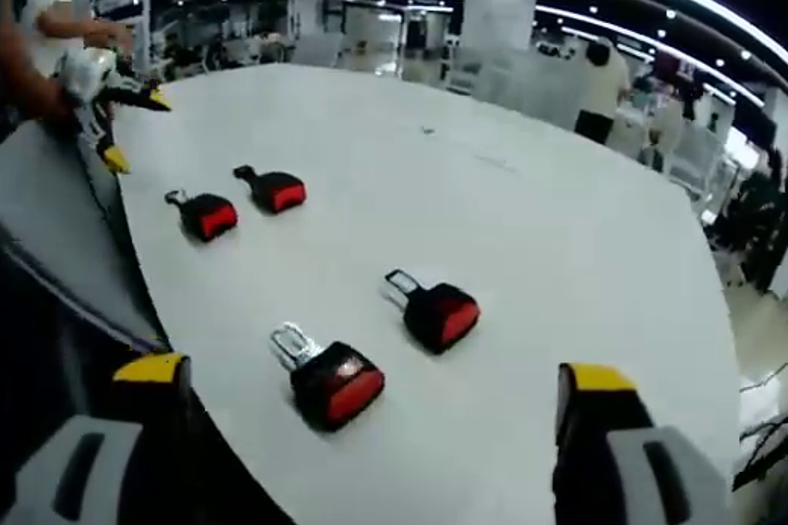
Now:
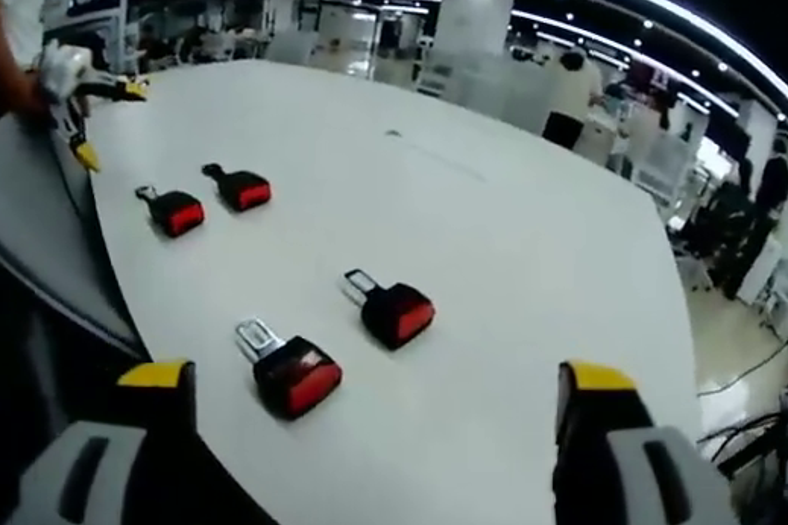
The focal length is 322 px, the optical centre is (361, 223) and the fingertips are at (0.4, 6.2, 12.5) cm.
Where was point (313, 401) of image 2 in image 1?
[355, 410]
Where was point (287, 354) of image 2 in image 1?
[327, 361]
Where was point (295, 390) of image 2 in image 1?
[335, 399]
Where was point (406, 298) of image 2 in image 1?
[449, 298]
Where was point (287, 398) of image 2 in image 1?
[326, 407]
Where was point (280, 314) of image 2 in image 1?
[318, 320]
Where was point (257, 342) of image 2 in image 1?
[294, 349]
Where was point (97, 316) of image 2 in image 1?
[122, 321]
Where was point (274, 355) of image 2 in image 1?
[312, 363]
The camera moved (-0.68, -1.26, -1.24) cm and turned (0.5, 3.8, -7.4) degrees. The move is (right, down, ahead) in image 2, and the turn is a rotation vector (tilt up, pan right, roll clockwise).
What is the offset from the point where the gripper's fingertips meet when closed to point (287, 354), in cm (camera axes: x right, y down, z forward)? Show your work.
In image 1: (327, 361)
Lens distortion: too large to triangulate
Depth ≈ 20.8 cm
Right of the camera ≈ -5.1 cm
Down from the camera ≈ 9.2 cm
From the fingertips = (right, down, depth) − fingertips = (-5.1, 9.2, 20.8) − (0.4, 6.2, 12.5) = (-5.5, 3.0, 8.3) cm
Between the fingers? no
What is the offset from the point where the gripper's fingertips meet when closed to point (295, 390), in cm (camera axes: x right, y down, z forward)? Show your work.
In image 1: (335, 399)
Lens distortion: too large to triangulate
Depth ≈ 19.0 cm
Right of the camera ≈ -4.4 cm
Down from the camera ≈ 11.1 cm
From the fingertips = (right, down, depth) − fingertips = (-4.4, 11.1, 19.0) − (0.4, 6.2, 12.5) = (-4.8, 4.9, 6.5) cm
Between the fingers? no
